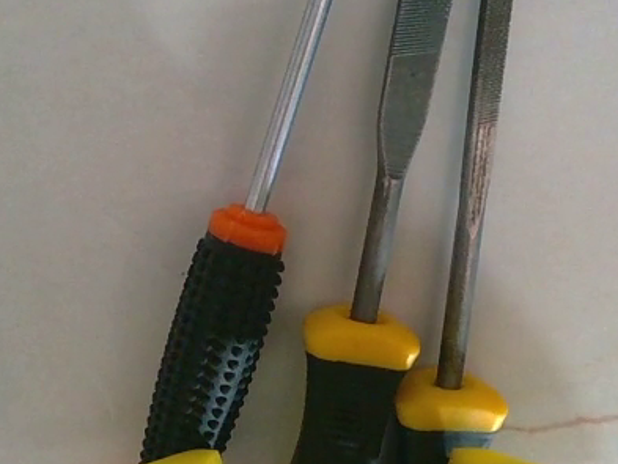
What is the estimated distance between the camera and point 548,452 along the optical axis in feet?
0.34

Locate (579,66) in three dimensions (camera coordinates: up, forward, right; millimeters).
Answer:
(24, 88, 39)

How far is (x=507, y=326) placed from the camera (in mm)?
97

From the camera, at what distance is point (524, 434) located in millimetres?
102

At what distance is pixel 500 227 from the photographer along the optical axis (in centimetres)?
9.3

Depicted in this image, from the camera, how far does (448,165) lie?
3.58 inches

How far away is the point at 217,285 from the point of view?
0.08 m

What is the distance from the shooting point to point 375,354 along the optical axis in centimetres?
8.8

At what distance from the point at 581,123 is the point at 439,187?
23 millimetres

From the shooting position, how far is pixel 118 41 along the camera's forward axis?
0.281 feet

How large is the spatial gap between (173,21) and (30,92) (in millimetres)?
22

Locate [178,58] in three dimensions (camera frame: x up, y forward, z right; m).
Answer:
(0.024, 0.086, -0.018)

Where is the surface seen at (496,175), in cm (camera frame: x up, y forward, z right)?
(0.8, 9.1, 2.8)

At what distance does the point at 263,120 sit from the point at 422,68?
2.3 centimetres

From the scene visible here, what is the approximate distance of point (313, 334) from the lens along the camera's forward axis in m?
0.09

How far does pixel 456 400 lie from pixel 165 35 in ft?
0.22

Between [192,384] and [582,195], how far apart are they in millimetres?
64
